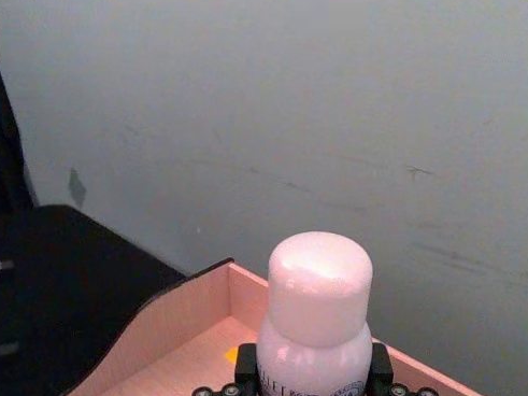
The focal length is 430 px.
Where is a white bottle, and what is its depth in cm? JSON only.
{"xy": [314, 336], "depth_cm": 13.1}
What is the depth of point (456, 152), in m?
0.291
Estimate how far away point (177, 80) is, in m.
0.459
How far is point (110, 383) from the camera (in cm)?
29.9
